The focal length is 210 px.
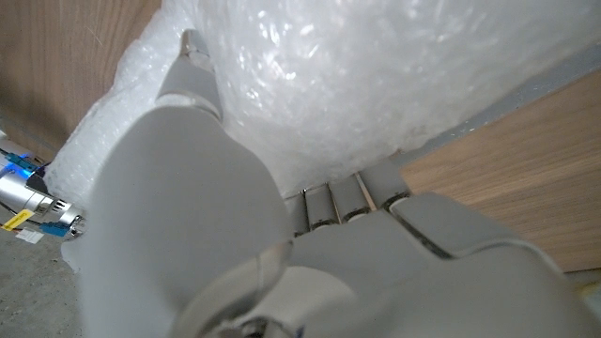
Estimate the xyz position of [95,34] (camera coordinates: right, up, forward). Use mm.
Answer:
(-227, 146, 236)

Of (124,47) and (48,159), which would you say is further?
(48,159)

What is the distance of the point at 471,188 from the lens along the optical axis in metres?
0.24

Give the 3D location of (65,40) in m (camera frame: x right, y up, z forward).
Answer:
(-0.278, 0.148, 0.252)

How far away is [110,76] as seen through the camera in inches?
10.54

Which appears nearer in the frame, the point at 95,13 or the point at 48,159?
the point at 95,13

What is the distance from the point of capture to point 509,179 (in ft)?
0.72

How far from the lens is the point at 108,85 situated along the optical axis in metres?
0.28

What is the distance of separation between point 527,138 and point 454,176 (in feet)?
0.21

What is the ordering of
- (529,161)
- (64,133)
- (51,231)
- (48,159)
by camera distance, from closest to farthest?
(529,161) < (51,231) < (64,133) < (48,159)

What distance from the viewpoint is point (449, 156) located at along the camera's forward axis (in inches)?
8.71

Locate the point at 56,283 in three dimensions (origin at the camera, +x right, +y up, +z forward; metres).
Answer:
(-0.566, -0.236, 0.495)

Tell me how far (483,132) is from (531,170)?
0.219 ft

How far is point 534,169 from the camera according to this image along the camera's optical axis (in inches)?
8.19

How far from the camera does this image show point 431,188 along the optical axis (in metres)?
0.25

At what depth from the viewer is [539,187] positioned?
21.8cm

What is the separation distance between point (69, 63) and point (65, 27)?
0.05 meters

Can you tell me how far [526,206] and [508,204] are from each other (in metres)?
0.02

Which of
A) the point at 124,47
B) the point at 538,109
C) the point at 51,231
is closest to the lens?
the point at 538,109

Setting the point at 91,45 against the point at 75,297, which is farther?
the point at 75,297

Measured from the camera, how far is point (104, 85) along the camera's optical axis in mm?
280

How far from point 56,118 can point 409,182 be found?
555mm

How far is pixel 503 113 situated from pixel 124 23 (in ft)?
1.24
